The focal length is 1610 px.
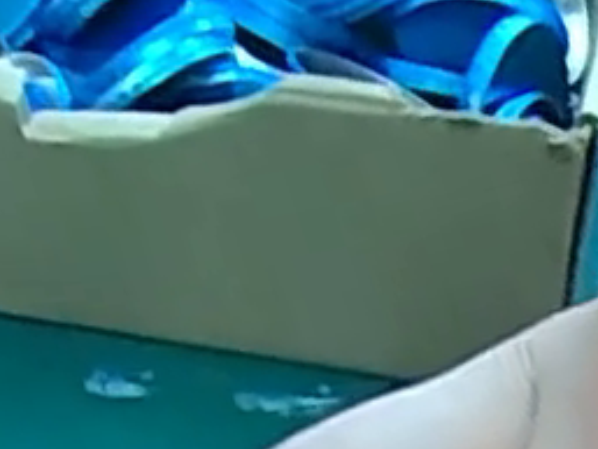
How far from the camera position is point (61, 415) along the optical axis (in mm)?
345

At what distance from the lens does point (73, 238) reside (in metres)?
0.367

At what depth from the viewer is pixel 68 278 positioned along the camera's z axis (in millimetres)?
375

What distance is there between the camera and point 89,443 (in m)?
0.337

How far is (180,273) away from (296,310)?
29 millimetres

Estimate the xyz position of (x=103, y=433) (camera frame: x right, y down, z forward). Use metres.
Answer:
(-0.041, 0.044, 0.339)

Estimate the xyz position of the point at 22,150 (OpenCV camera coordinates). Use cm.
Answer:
(-6.0, -1.6, 35.2)

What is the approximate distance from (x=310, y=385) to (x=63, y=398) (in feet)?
0.178

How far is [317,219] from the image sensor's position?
35.9 centimetres

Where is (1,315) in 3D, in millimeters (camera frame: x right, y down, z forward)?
(-70, 21, 379)

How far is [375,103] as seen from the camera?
1.070ft

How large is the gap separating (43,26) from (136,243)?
0.095m

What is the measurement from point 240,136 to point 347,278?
5.0 cm

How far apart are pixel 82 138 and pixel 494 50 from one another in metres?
0.102

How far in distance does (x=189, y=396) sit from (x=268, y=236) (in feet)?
0.133

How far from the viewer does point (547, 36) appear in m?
0.399

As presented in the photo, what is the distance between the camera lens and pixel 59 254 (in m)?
0.371

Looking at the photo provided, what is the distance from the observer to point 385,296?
1.222 feet
